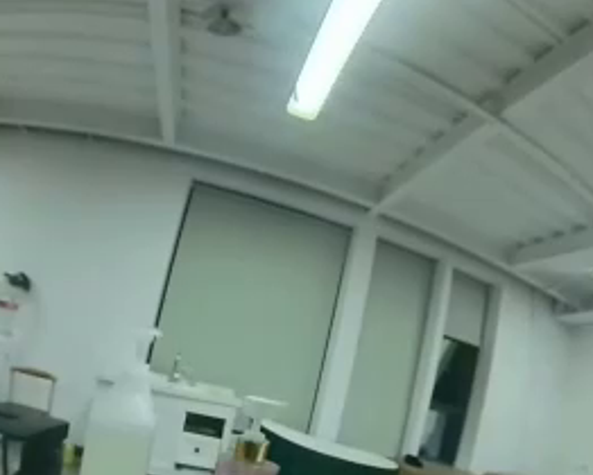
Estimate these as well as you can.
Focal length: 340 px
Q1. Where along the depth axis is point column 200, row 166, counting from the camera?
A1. 3.268m.

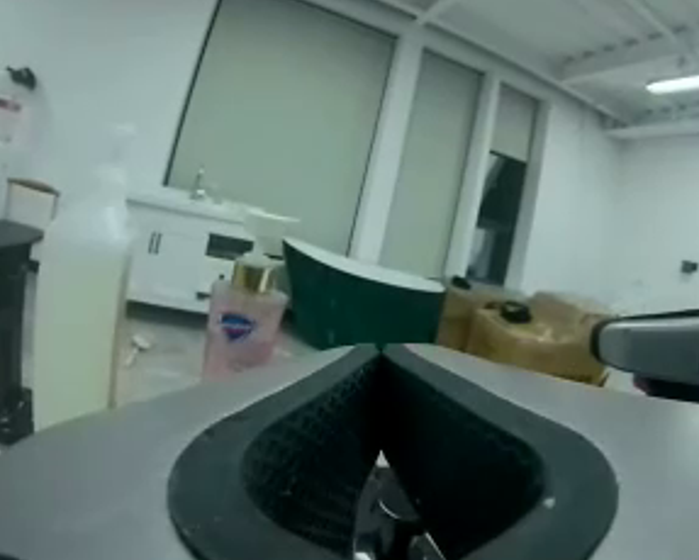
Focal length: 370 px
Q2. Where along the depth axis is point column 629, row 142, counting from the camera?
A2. 3.819m.

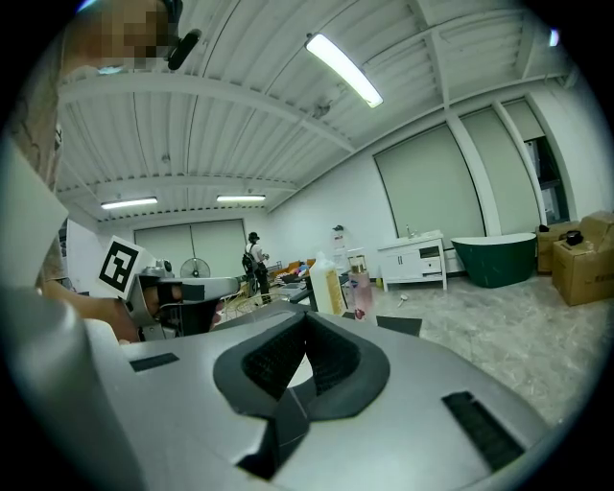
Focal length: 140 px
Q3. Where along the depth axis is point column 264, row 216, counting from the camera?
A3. 5.363m.

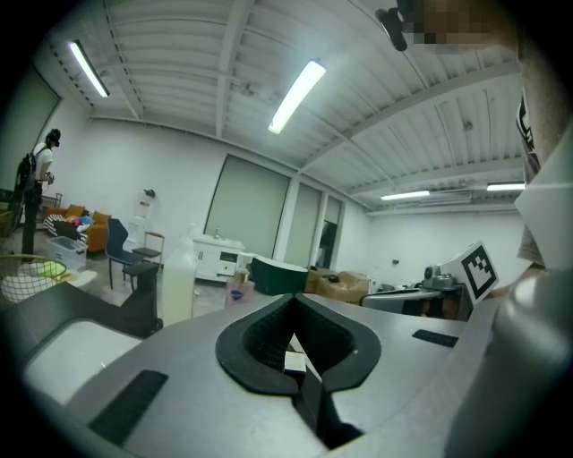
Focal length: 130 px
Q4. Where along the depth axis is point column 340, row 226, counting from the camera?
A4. 4.060m.

